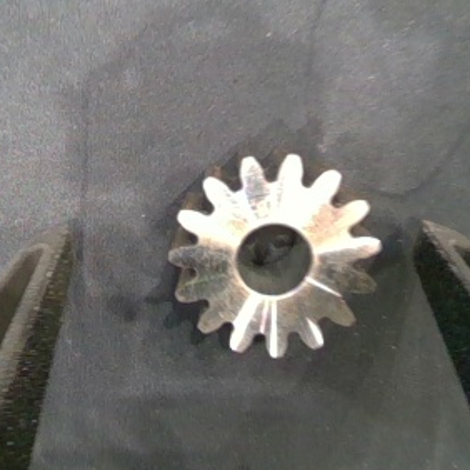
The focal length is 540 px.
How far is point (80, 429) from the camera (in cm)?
14.9
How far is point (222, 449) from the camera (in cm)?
14.9
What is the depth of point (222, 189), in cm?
11.0
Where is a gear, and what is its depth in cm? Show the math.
Pixel: (275, 254)
Edge pixels: (258, 334), (292, 156)
Size in the image = √((292 - 258)² + (334 - 156)²) = 181 px
Actual size ≈ 3.7 cm
Depth = focal length · actual size / size in the image = 540 · 3.7 / 181 = 11.0 cm
